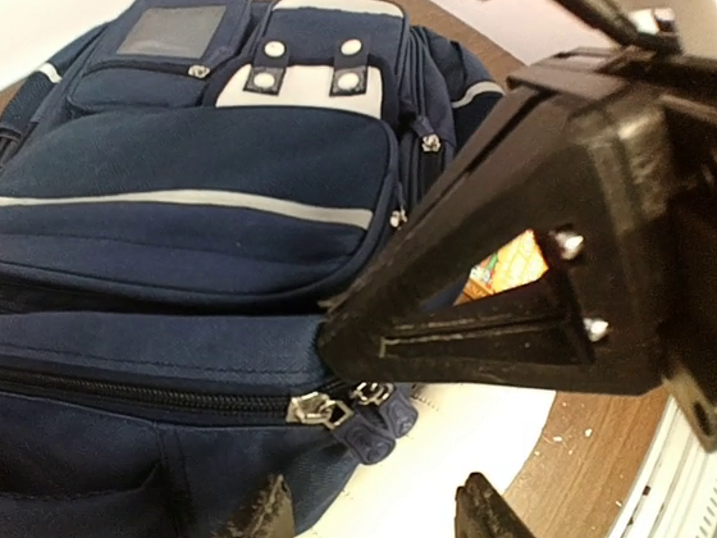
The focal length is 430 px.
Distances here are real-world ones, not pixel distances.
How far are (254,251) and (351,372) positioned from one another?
6.6 centimetres

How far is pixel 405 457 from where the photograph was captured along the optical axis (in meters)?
0.214

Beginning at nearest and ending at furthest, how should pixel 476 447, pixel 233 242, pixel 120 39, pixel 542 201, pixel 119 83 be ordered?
pixel 542 201 < pixel 233 242 < pixel 476 447 < pixel 119 83 < pixel 120 39

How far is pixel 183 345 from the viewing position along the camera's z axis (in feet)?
0.327

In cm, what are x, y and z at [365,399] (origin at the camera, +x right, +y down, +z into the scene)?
(0.2, 3.7, 12.0)

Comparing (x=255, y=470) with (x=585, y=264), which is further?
(x=255, y=470)

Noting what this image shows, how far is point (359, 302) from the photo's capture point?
3.72 inches

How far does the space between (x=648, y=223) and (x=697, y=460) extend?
409 millimetres

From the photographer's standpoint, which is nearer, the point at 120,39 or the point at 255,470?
the point at 255,470

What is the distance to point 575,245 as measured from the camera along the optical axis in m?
0.069

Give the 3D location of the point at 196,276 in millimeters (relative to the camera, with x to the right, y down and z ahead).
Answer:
(-55, 2, 140)

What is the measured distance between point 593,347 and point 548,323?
17 millimetres

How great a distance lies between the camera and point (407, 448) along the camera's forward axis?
0.714 ft

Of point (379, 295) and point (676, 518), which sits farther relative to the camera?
point (676, 518)

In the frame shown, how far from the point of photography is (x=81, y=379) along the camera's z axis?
0.095 m

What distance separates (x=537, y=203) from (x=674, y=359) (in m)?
0.043

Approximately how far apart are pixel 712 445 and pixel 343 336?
0.083 metres

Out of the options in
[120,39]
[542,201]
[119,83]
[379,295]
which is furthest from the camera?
[120,39]

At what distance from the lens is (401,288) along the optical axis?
8.8cm

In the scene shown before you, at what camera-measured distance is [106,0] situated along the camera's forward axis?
0.385m

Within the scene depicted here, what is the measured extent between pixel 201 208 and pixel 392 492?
0.167 m

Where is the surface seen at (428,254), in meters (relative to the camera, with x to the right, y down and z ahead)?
(0.013, -0.003, 0.081)

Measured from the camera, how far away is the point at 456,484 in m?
0.211
